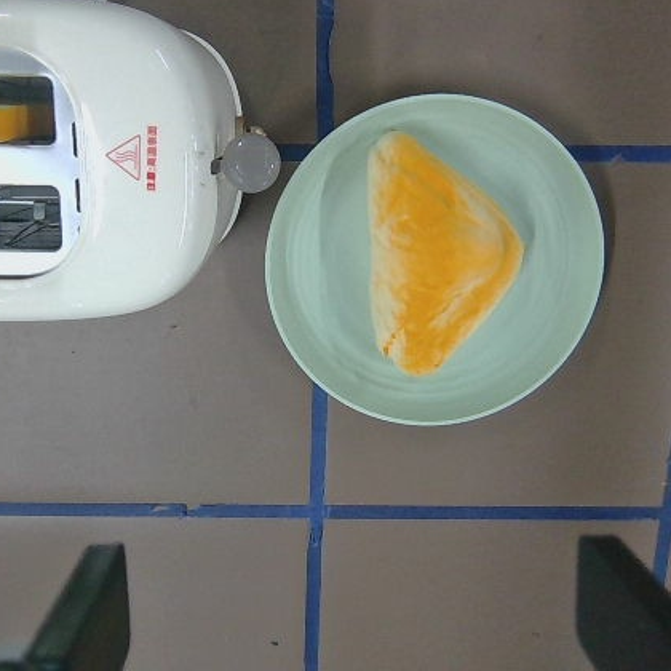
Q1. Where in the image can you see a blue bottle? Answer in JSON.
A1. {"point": null}

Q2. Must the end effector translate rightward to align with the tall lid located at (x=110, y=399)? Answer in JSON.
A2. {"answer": null}

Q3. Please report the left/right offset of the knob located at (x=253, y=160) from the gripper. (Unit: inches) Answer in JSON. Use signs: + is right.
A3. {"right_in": -1.1}

